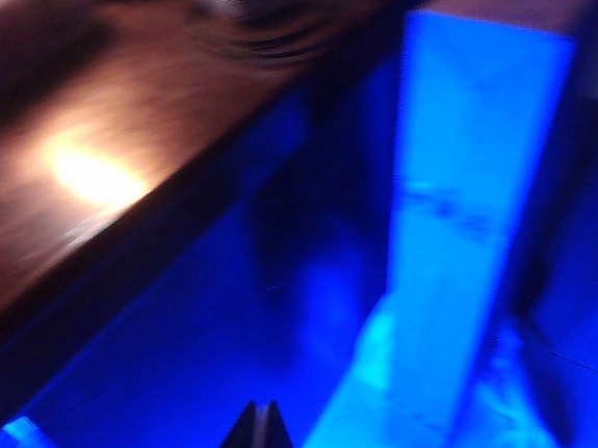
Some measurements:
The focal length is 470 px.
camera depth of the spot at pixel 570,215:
1301mm.
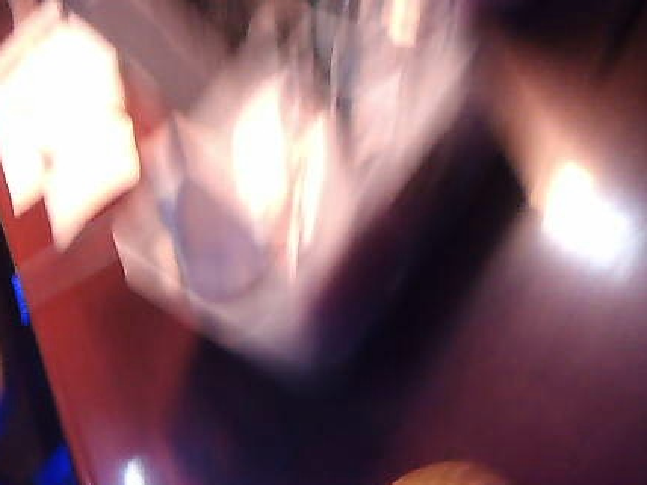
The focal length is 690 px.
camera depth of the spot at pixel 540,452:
313mm.
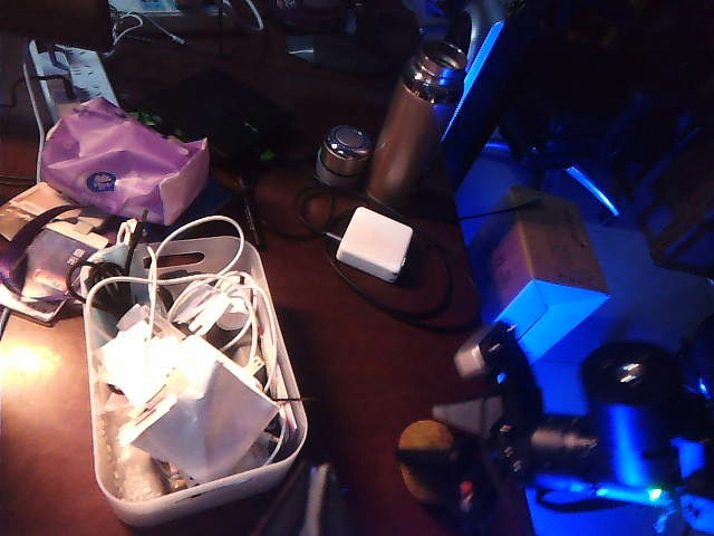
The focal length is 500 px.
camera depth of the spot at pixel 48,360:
463mm.
